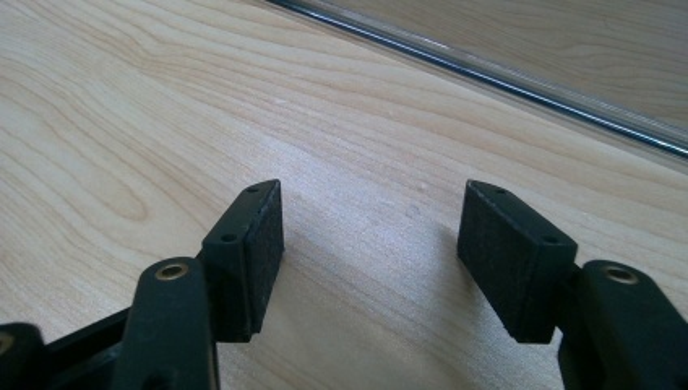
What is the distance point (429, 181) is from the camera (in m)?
0.12

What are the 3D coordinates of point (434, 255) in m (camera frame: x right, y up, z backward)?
(0.027, -0.018, -0.106)

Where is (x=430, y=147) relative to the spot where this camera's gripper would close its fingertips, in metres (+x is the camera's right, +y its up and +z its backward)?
(0.022, 0.023, -0.013)

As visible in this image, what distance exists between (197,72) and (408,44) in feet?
0.29

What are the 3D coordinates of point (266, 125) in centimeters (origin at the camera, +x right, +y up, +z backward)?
(-2.8, 2.6, -13.1)

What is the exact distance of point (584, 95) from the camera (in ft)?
0.45

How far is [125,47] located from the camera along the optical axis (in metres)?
0.15

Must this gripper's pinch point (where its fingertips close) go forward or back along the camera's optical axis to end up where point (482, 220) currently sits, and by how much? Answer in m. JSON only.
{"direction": "back", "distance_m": 0.029}

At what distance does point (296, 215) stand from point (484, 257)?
2.26 inches

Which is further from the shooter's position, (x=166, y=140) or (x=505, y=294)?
(x=166, y=140)

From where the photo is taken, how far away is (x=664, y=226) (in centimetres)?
10.9

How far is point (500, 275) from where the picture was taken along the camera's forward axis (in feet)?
0.25

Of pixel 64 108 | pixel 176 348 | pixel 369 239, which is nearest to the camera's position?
pixel 176 348

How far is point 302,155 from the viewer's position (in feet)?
0.41

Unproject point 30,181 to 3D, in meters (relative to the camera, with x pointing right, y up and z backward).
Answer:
(-0.108, 0.005, -0.120)

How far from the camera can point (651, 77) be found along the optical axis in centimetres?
14.1

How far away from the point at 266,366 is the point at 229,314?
0.121 ft

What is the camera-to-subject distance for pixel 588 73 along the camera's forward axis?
0.14 metres

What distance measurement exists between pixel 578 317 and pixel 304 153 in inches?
3.59

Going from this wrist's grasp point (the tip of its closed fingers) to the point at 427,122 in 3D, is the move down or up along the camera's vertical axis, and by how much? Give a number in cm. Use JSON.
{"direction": "up", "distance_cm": 3.3}

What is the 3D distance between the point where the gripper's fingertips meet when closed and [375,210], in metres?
0.002

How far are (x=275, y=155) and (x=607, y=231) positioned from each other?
0.11 m

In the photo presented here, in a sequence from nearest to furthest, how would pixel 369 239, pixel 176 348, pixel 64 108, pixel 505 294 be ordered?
1. pixel 176 348
2. pixel 505 294
3. pixel 369 239
4. pixel 64 108

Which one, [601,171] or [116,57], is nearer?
[601,171]

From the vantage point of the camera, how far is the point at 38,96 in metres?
0.14

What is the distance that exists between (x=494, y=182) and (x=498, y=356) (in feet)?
0.18

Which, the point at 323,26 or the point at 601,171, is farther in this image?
the point at 323,26
